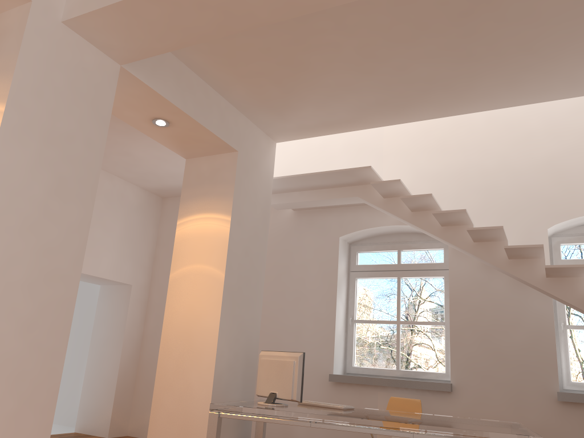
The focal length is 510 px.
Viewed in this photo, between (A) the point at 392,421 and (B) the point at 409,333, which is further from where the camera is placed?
(B) the point at 409,333

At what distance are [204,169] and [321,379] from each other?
2768mm

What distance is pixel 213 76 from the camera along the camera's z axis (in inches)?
171

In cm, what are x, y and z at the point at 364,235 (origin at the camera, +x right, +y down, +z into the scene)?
(90, 21, 634)

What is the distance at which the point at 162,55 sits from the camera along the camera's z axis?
13.0 ft

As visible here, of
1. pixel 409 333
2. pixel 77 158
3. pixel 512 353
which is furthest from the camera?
pixel 409 333

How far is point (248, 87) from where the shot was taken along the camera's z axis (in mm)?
4476

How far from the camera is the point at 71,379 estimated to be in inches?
298

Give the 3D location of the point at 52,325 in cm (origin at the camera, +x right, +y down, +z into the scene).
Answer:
(-139, 62, 293)

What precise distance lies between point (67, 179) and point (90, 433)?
16.1 ft

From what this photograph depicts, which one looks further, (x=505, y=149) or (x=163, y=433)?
(x=505, y=149)

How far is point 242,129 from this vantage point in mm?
4934

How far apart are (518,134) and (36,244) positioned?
4.93m

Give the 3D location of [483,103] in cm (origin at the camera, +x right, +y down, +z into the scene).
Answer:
(169, -102, 446)

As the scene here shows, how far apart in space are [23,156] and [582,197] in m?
5.01

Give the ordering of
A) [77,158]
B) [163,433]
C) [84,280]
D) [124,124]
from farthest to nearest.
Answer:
[84,280] → [124,124] → [163,433] → [77,158]

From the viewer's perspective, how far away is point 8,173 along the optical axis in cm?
275

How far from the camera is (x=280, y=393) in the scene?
4.00m

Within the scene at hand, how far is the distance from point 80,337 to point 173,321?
3.89m

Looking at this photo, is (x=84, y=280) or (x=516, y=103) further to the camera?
(x=84, y=280)

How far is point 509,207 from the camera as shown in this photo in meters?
5.43

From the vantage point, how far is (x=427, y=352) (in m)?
7.40

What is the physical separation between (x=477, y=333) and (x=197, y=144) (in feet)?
11.2
